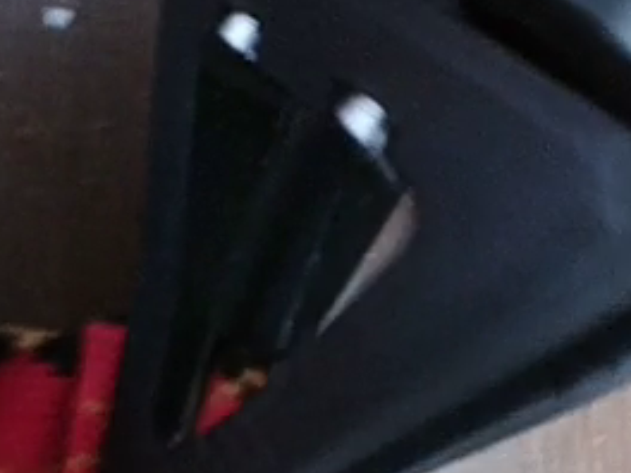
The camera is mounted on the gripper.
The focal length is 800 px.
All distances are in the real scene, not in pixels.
> Give an estimate of the distance between the spot at (543, 373) and the spot at (378, 414).
2.0 cm
> Give an estimate of the distance between the spot at (187, 450) and the spot at (65, 142).
5.2 cm
> Give an estimate of the distance between the spot at (295, 400) and the spot at (340, 27).
3.8 cm
> 20 cm — is the spot at (65, 142) closer than that to the camera?
yes
> Which is more close to camera, the spot at (72, 256) or the spot at (378, 414)?
the spot at (378, 414)
> What is the depth value of the spot at (340, 27)?
7.3 cm
